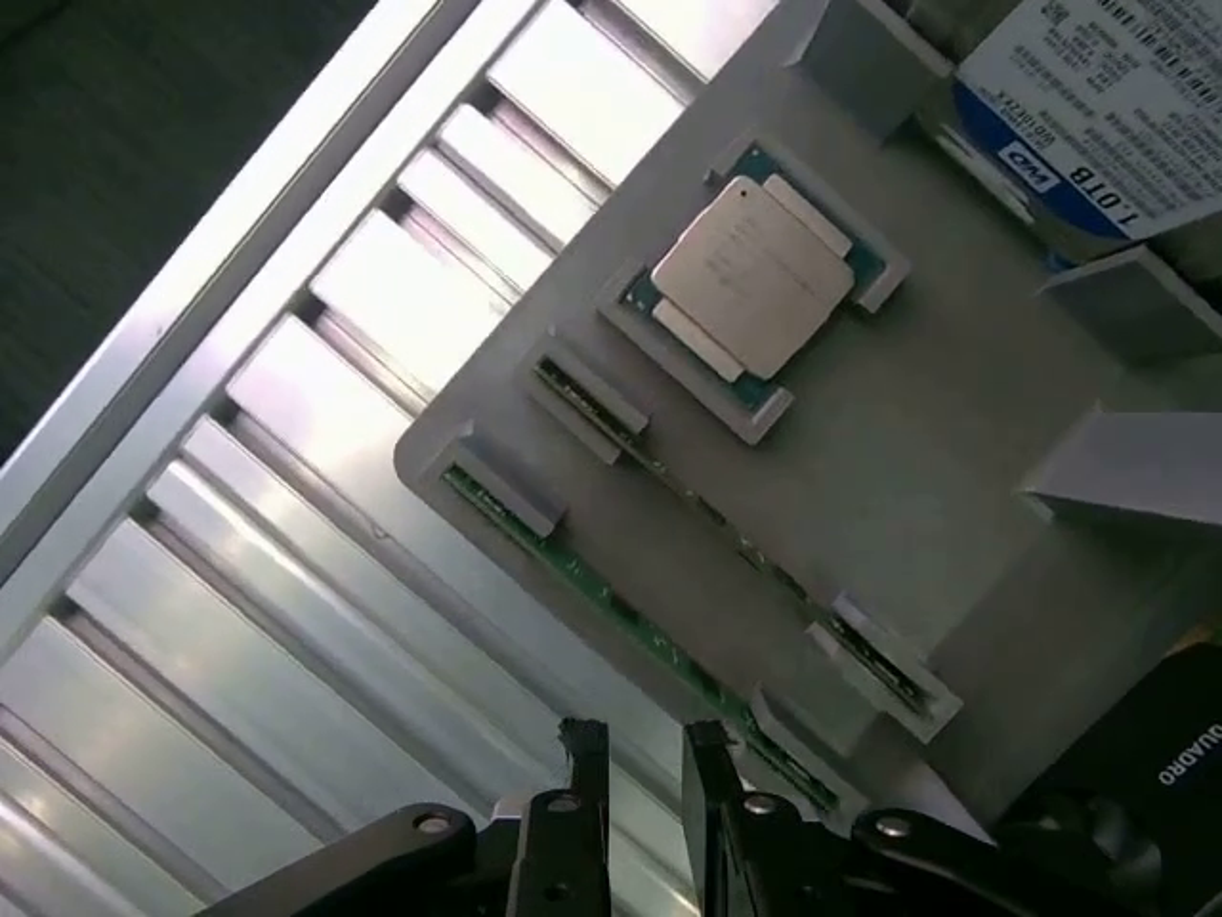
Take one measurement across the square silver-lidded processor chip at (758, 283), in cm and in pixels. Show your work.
Real span ≈ 4.2 cm
Edge pixels: (692, 224), (813, 332)
Span in pixels = √((813 − 692)² + (332 − 224)²) = 162 px
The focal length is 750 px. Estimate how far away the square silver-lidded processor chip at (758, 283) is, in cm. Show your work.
Distance from the camera = focal length × real span ÷ span in pixels = 750 × 4.2 ÷ 162 = 19.4 cm
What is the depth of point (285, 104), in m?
1.050
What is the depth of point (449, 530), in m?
0.221
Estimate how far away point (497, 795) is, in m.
0.229
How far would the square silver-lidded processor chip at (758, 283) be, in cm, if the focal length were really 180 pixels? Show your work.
Distance from the camera = focal length × real span ÷ span in pixels = 180 × 4.2 ÷ 162 = 4.7 cm
